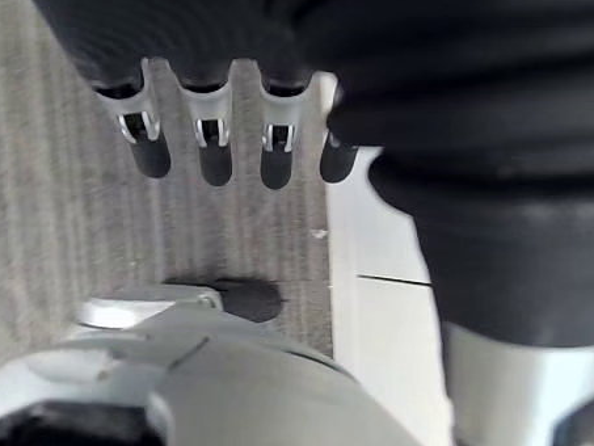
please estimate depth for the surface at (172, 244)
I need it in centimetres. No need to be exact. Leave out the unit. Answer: 57
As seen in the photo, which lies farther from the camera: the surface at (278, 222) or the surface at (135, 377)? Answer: surface at (278, 222)
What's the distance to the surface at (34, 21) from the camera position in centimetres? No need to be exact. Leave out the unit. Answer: 53
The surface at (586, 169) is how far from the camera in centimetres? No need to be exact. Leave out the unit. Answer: 5
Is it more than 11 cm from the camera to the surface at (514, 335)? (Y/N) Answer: N
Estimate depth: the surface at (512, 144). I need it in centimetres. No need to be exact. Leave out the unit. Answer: 5
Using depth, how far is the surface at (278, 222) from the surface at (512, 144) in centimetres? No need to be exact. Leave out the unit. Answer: 55
